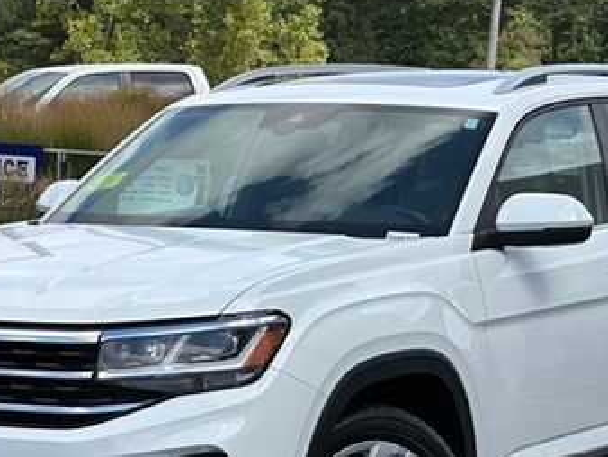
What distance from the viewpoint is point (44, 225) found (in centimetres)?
636

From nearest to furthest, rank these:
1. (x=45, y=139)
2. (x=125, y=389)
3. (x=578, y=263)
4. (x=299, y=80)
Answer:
(x=125, y=389) → (x=578, y=263) → (x=299, y=80) → (x=45, y=139)

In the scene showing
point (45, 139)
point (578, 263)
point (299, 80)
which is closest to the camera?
point (578, 263)

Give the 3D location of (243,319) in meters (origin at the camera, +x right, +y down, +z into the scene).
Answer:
(-0.16, 0.24, 4.95)

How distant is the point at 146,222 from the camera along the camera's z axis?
6.17m

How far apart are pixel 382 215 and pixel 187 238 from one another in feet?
2.07

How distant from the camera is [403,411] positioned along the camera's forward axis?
550cm

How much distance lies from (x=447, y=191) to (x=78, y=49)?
245 ft

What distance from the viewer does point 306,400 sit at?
501cm

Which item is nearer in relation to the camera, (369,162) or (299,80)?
(369,162)

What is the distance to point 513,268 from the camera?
5.84 m

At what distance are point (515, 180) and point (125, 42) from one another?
74746 millimetres

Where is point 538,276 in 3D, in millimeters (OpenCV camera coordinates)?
(756, 154, 5910)

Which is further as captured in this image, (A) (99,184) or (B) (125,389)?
(A) (99,184)

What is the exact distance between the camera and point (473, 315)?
5.63 m

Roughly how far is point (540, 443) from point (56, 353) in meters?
1.75

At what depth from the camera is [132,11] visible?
7999cm

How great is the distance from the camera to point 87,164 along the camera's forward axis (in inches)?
719

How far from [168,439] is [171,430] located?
3 centimetres

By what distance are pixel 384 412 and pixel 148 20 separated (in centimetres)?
7539

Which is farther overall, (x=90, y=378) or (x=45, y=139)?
(x=45, y=139)

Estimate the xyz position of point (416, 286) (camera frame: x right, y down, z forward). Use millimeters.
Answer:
(335, 174, 5473)

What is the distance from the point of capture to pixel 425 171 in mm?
6032
